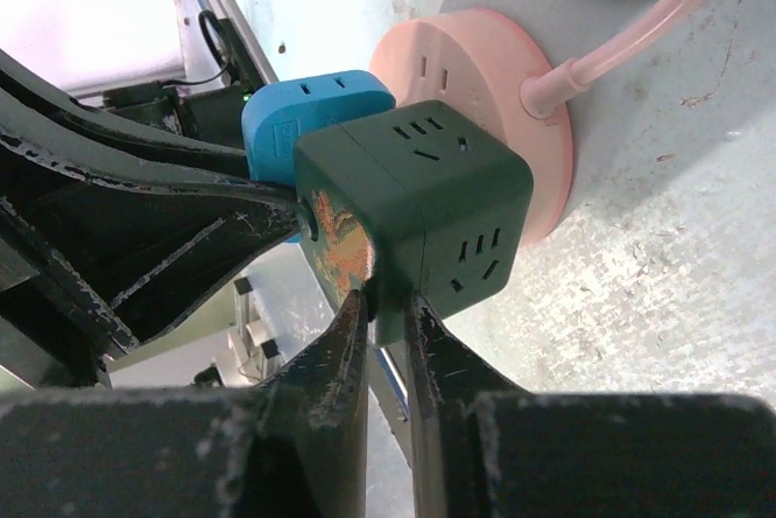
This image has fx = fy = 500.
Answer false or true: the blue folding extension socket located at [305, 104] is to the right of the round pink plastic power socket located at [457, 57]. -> False.
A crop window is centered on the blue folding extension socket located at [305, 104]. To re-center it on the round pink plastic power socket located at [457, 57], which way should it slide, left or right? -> Right.
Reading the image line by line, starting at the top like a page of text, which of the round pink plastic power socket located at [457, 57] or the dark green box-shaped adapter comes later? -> The dark green box-shaped adapter.
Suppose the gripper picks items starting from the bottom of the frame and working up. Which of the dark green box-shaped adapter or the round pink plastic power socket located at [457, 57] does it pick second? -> The round pink plastic power socket.
